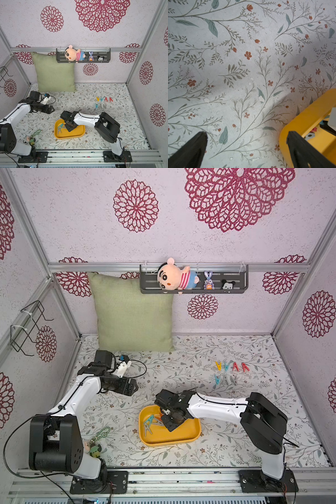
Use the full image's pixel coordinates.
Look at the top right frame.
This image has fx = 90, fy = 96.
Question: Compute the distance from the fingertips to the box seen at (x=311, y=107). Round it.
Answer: about 0.20 m

